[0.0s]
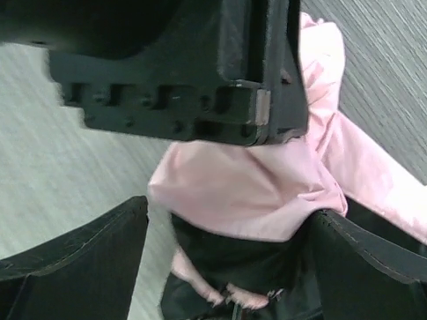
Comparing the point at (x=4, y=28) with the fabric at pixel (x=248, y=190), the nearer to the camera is the point at (x=4, y=28).
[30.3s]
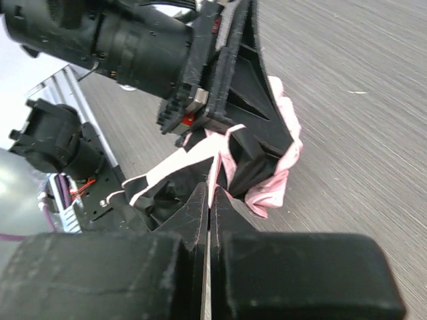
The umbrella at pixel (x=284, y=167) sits 194 millimeters from the camera.
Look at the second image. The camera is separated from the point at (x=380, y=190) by 325 millimeters.
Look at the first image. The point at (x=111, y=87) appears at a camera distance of 107 millimeters.
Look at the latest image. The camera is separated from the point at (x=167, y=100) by 197 millimeters.
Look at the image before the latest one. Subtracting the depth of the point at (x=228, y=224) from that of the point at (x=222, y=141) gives -46 millimeters.
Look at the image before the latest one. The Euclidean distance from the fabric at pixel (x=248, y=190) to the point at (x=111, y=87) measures 68 millimeters.
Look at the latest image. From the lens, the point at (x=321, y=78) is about 418 millimeters away.
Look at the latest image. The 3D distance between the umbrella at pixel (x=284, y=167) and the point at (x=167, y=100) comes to 101 millimeters.
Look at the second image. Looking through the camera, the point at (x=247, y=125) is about 182 millimeters away.
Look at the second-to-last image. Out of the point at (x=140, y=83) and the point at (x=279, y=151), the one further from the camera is the point at (x=279, y=151).
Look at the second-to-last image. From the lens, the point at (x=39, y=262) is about 81 millimeters away.
